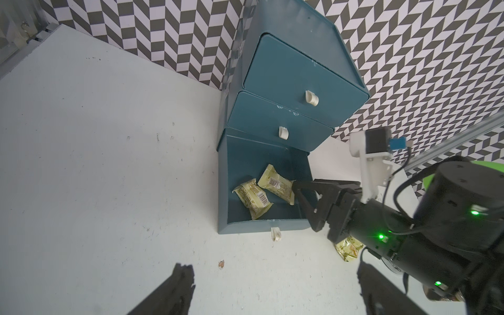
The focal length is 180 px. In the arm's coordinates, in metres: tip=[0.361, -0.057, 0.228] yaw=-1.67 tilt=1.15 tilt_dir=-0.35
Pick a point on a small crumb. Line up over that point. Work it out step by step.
Small crumb: pixel (221, 263)
Going straight down, the gripper lands at: (193, 287)
Error right in the image ≈ 0.038 m
Error up in the image ≈ 0.031 m
Image right, in the arm's axes = (cos(yaw), sin(yaw)) = (cos(-1.67), sin(-1.67)) = (-0.099, -0.995)
Image up, in the arm's axes = (-sin(yaw), cos(yaw)) = (0.995, -0.099)
Move = error right × image right + error up × image up = 0.038 × (-0.099, -0.995) + 0.031 × (0.995, -0.099) = (0.027, -0.041) m
New position = tip + move = (0.361, -0.057) + (0.027, -0.041) = (0.388, -0.098) m
Length of the move = √(0.027² + (-0.041)²) = 0.049 m
Lined up before the move (within 0.02 m)? 0.049 ≥ 0.02, so no
